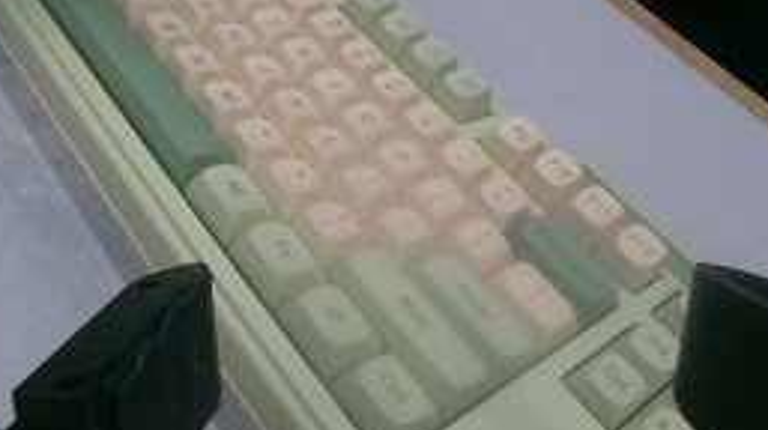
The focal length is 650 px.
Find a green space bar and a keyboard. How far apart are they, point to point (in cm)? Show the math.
Green space bar: pixel (171, 126), depth ≈ 18.4 cm
Keyboard: pixel (452, 282), depth ≈ 17.8 cm
Difference in the image plane ≈ 9.1 cm
Depth difference = 18.4 − 17.8 = 0.6 cm
Distance = √(difference in the image plane² + depth difference²) = √(9.1² + 0.6²) = 9.1 cm
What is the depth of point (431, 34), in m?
0.336
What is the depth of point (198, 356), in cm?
9.2
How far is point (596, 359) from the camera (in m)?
0.177
